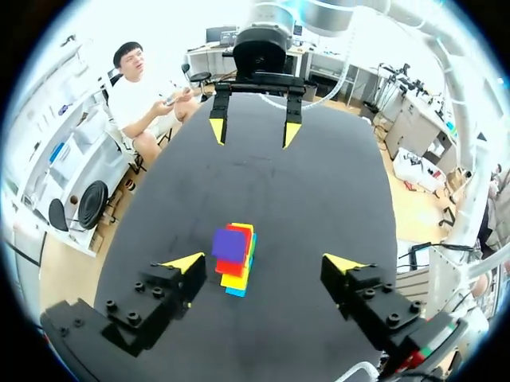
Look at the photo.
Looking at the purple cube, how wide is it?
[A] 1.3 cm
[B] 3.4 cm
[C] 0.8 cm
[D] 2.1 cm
[B]
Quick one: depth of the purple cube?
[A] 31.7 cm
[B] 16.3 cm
[B]
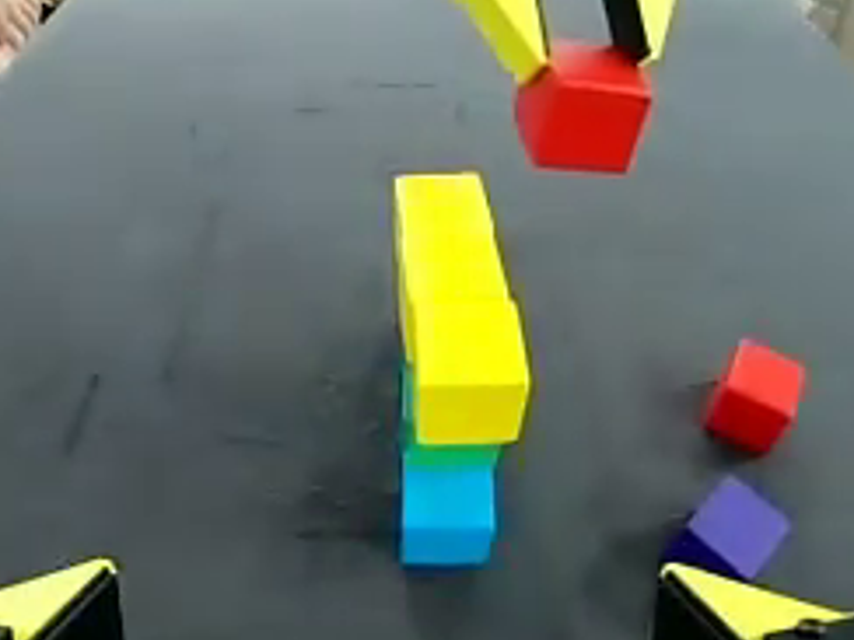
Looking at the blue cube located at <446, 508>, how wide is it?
3.1 cm
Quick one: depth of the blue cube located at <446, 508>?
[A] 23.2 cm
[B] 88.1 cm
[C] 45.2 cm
[A]
